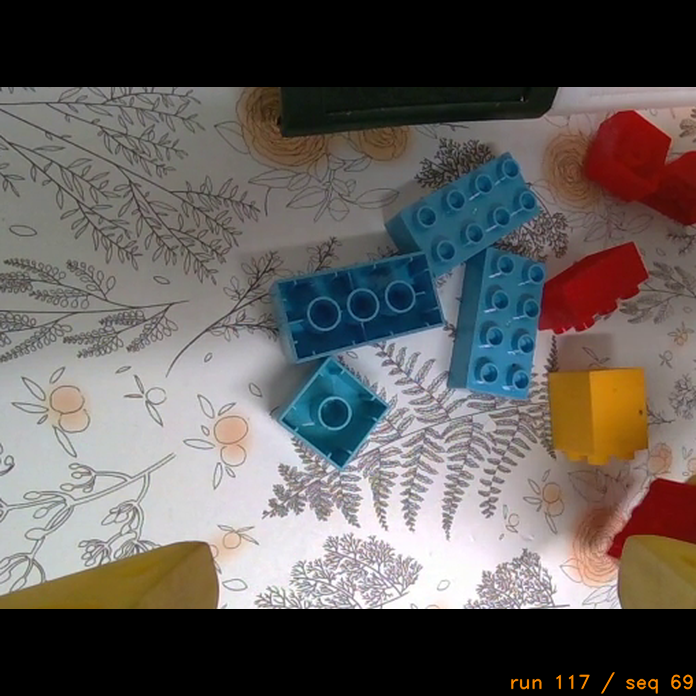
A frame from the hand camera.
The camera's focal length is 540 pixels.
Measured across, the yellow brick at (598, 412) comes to 43 millimeters.
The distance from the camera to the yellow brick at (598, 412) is 238 millimeters.
